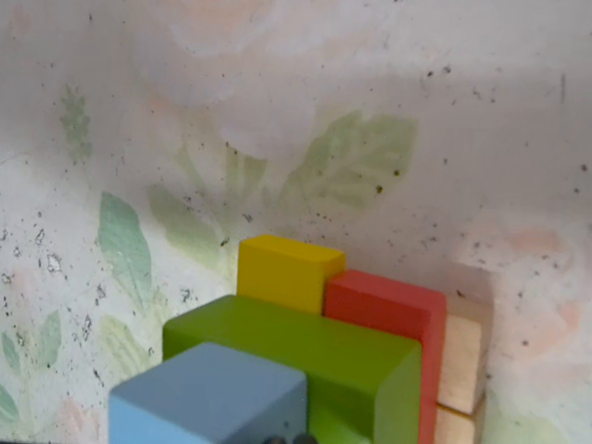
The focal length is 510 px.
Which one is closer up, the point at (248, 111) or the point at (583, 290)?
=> the point at (583, 290)
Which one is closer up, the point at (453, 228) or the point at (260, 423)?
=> the point at (260, 423)
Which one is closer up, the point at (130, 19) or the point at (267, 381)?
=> the point at (267, 381)
